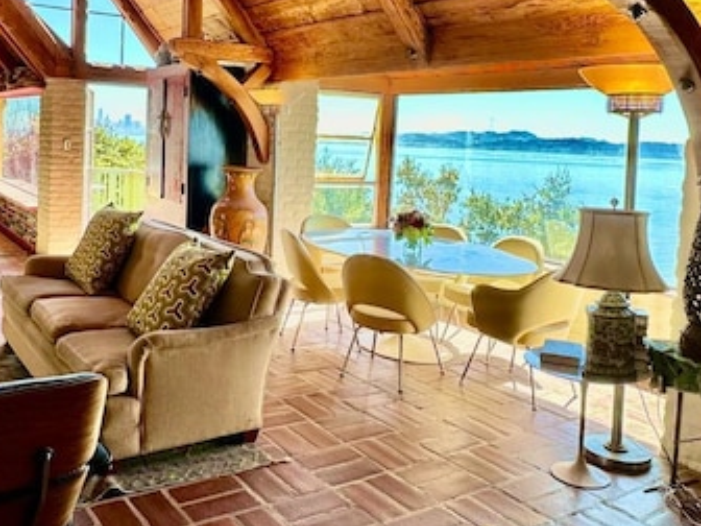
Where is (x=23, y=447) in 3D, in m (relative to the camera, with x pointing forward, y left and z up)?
(1.85, 0.87, -0.49)

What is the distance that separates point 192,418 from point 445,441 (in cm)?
133

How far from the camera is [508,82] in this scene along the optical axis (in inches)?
257

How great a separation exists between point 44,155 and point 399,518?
19.8ft

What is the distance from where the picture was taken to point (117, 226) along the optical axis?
4.31m

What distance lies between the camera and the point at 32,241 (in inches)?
327

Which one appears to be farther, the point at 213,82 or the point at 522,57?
the point at 213,82

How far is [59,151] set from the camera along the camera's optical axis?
24.2ft

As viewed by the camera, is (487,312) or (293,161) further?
(293,161)

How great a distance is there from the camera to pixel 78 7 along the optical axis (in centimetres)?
717

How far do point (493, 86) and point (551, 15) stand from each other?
2621mm

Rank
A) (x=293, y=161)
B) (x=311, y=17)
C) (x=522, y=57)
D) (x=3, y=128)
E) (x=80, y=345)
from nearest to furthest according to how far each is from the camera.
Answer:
(x=80, y=345)
(x=522, y=57)
(x=311, y=17)
(x=293, y=161)
(x=3, y=128)

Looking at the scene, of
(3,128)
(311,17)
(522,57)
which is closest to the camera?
(522,57)

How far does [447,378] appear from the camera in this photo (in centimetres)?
483

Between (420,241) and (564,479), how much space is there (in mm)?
2006

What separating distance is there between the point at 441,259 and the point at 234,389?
1.88m

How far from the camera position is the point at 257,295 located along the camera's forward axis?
11.2 ft

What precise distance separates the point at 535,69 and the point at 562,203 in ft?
3.95

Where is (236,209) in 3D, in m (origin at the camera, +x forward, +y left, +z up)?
(6.22, 1.03, 0.48)

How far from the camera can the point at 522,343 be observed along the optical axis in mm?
4339

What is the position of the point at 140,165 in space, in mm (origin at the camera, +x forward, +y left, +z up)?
(9192, 2856, 1317)

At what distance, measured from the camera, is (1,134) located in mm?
11023

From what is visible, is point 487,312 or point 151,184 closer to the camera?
point 487,312
